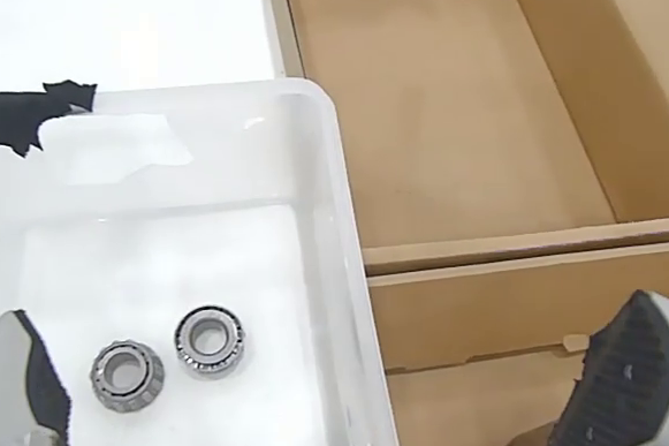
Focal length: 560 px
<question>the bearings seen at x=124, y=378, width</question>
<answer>3.7 centimeters</answer>
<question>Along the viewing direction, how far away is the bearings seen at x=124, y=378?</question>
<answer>30.2 centimeters</answer>
